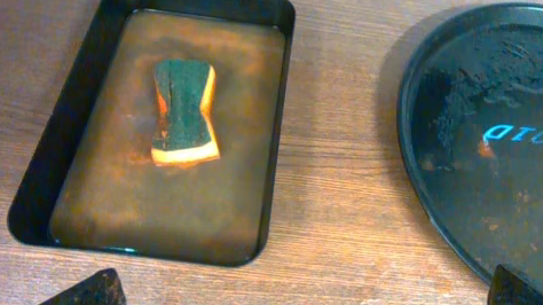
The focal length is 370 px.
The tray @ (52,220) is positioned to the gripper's left.
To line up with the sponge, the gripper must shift left.
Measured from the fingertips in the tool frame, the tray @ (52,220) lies 20.8 cm left, 10.6 cm down and 17.4 cm forward.
